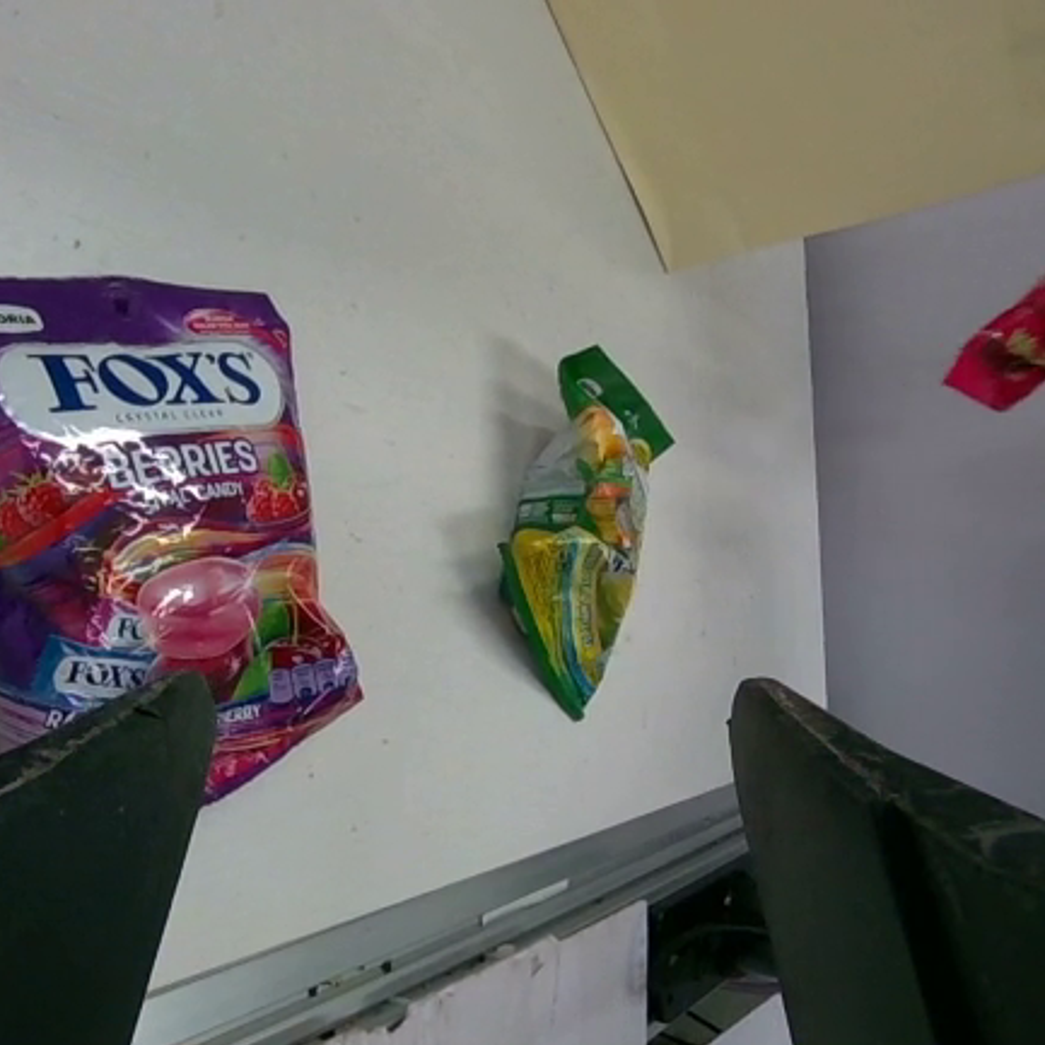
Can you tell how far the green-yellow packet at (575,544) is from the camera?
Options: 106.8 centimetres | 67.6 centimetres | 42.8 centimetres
42.8 centimetres

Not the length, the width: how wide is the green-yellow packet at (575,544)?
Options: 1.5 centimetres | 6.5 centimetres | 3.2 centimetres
6.5 centimetres

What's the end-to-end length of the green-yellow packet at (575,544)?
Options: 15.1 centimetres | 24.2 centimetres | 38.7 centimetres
15.1 centimetres

